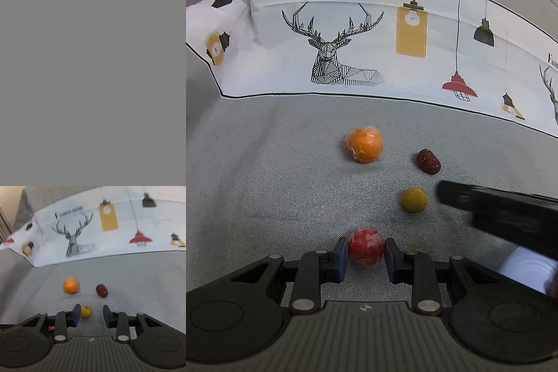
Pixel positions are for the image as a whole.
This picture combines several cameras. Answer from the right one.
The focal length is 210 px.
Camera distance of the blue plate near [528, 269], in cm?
I'd say 18.6 cm.

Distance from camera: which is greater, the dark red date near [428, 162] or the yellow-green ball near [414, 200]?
My answer is the dark red date.

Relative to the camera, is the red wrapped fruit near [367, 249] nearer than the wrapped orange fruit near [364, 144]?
yes

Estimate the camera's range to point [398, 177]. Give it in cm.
Depth: 23.8 cm.

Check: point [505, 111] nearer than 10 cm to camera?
no

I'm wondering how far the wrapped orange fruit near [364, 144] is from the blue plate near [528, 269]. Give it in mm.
Somewhere around 240 mm.

